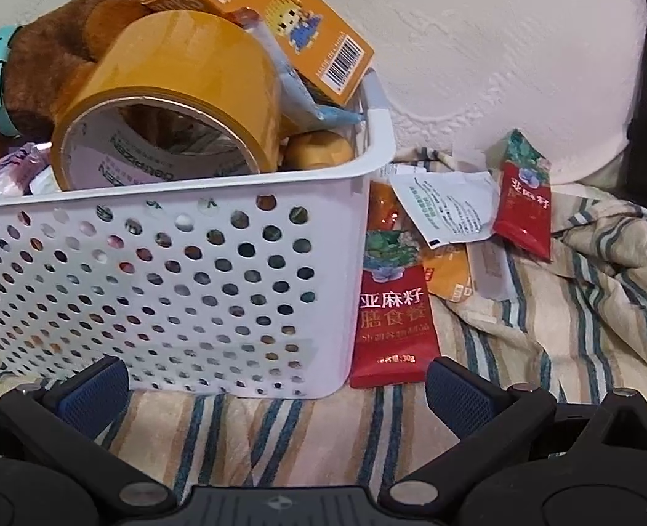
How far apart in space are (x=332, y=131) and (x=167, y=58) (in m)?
0.10

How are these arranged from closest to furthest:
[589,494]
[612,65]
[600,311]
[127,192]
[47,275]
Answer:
[589,494] → [127,192] → [47,275] → [600,311] → [612,65]

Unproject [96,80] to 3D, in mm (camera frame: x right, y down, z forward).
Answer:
(-93, -77, 163)

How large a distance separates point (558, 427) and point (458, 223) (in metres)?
0.28

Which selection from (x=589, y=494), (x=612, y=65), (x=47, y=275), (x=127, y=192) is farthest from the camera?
(x=612, y=65)

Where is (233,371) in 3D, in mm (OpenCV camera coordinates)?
(-51, 62, 252)

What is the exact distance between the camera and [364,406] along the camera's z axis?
0.27 metres

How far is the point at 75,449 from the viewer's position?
0.06m

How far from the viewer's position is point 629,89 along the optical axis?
38.4 cm

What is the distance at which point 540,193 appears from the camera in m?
0.38

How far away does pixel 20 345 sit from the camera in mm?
248

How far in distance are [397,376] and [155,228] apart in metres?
0.17

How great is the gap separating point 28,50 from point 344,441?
29.0 cm

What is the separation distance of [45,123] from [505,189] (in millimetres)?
351

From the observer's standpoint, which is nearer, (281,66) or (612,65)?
(281,66)

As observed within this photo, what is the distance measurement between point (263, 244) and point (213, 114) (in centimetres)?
5.6

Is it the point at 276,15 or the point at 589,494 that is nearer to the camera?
the point at 589,494

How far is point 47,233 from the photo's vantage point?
0.18 meters

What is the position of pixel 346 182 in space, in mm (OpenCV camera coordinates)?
(9, -29, 166)

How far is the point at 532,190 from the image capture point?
0.38m

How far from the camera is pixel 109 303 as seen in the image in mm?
211

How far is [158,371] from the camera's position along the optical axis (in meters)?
0.26

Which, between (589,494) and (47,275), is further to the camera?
(47,275)
